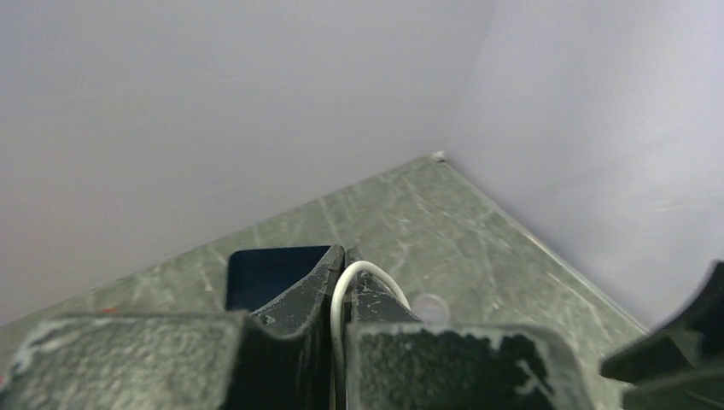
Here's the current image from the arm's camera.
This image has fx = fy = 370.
- From this vantage point, how far off is pixel [193, 226] (metres)? Round it. Number only.
= 0.63
- Roughly how far is pixel [345, 133] from pixel [193, 226] in the actual scene (metres)? Round it. Number only.
= 0.32
- Does pixel [113, 61] or pixel [452, 39] sit farther from the camera?
= pixel [452, 39]
- What is the Euclidean distance between pixel [113, 61] and pixel [452, 39] (metres)? Round it. Number only.
= 0.58
- Would you say pixel [345, 133] is behind pixel [191, 50], depth-wise, from the camera's view? Reply YES or NO.
= YES
- How far away from the viewer does pixel [165, 30] sit (metres)? Round it. Number only.
= 0.42
- Depth to pixel [186, 31], please. Answer in metres. Round it. Number only.
= 0.44
